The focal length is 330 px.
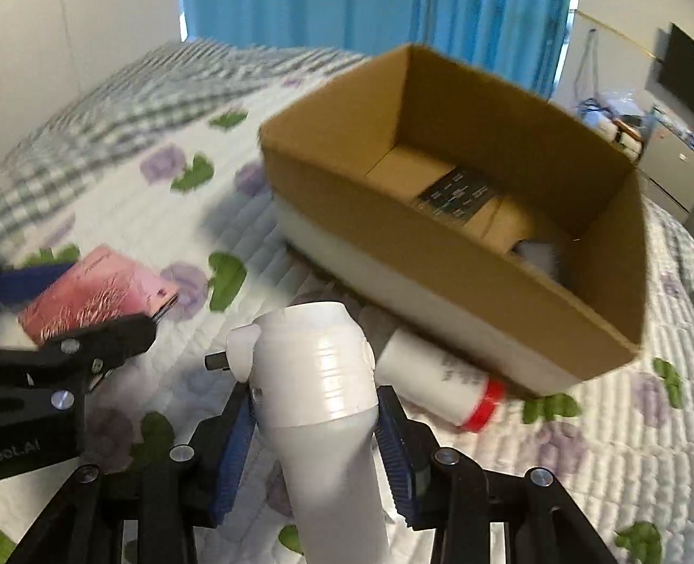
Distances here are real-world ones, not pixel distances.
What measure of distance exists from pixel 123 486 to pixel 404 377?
0.476 feet

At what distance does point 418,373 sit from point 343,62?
500 millimetres

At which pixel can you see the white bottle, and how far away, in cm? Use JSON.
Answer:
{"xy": [444, 386], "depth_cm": 16.6}

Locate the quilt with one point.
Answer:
(637, 461)

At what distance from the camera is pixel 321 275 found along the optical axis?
0.762 feet

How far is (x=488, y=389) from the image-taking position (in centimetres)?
16.4

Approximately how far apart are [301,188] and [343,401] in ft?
0.352

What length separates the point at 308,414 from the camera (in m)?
0.088

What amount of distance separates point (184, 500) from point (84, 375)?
0.186 feet

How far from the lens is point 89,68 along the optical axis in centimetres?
48.6

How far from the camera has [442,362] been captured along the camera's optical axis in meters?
0.173

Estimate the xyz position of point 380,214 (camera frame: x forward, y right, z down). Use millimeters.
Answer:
(142, 15, -29)

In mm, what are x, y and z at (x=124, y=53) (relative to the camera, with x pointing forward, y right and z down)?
(538, -534, -596)

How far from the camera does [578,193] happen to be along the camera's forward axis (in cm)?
23.2

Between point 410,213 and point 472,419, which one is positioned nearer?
point 410,213

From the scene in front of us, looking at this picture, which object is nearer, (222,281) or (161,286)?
(161,286)

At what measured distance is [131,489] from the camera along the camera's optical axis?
54 millimetres

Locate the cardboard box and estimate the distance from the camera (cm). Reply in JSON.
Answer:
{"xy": [476, 268], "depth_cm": 13.2}

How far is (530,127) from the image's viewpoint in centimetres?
22.1

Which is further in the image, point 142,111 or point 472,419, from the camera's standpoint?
point 142,111

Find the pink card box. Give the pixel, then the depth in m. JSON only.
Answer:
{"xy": [96, 295], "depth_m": 0.123}
